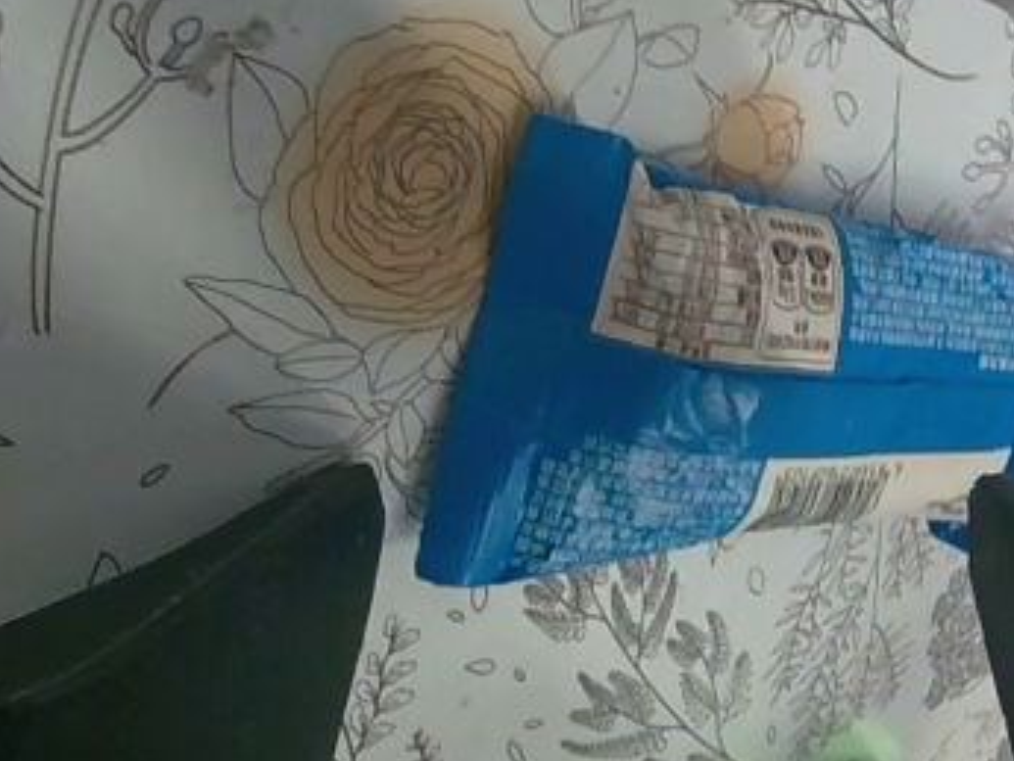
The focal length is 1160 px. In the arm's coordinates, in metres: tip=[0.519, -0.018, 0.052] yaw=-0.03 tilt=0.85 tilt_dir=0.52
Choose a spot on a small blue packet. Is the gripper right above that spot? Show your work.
Small blue packet: pixel (698, 362)
Going straight down, the gripper lands at: (615, 468)
Gap right in the picture: about 0.013 m
Gap up in the picture: about 0.012 m
Picture right, in the arm's axes = (cos(yaw), sin(yaw)) = (cos(-0.03), sin(-0.03)) = (1.000, -0.030)
Picture up, in the arm's axes = (-sin(yaw), cos(yaw)) = (0.030, 1.000)
Move = gap right * picture right + gap up * picture up = 0.013 * (1.000, -0.030) + 0.012 * (0.030, 1.000) = (0.013, 0.012) m
Goal = tip + move = (0.519, -0.018) + (0.013, 0.012) = (0.532, -0.006) m
Length of the move = sqrt(0.013^2 + 0.012^2) = 0.018 m
Lined up (within 0.02 m)? 0.018 < 0.02, so yes
